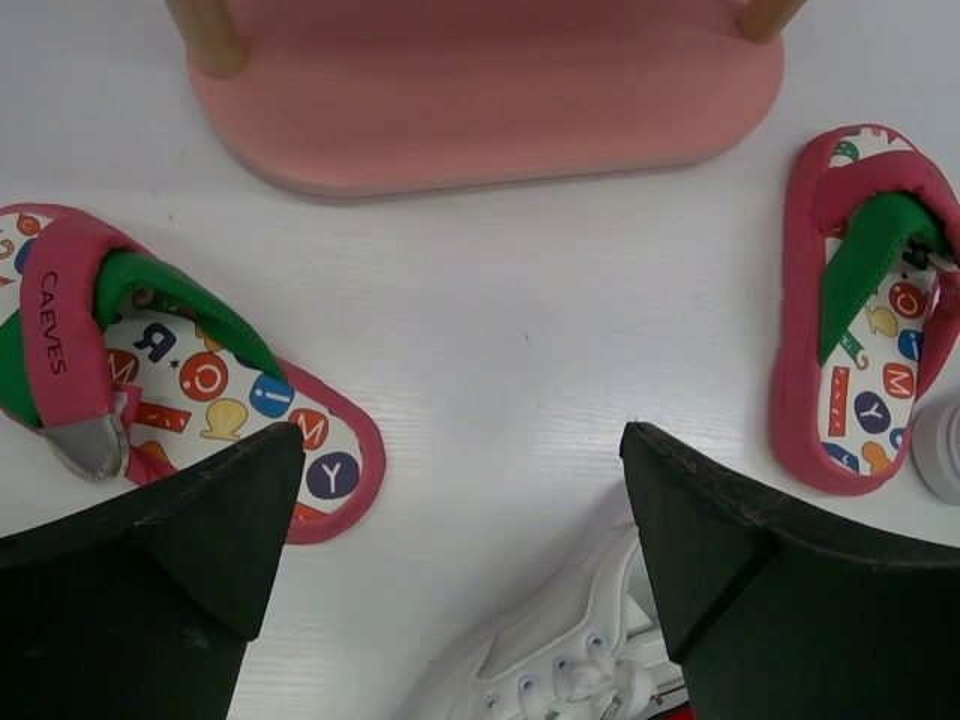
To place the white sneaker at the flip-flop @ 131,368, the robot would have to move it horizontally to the left in the image.
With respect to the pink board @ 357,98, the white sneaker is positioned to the right in the frame.
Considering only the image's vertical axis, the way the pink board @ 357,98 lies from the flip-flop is up.
